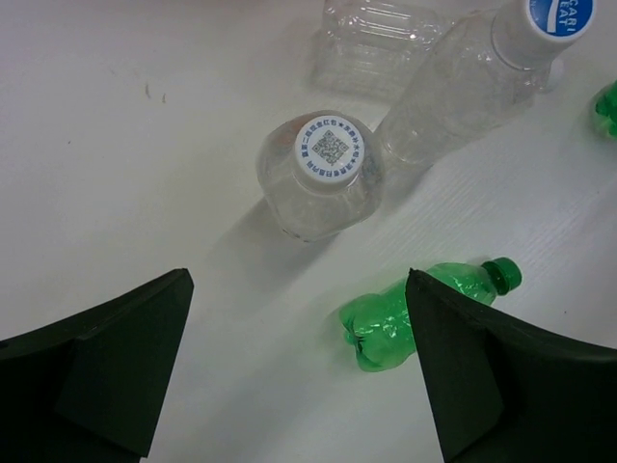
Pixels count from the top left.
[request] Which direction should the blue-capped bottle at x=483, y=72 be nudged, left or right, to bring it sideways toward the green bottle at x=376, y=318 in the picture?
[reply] Left.
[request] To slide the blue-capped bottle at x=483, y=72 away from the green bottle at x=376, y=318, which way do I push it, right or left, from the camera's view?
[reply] Right.
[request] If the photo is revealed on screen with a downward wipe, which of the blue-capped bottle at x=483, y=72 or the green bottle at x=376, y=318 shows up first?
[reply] The blue-capped bottle.
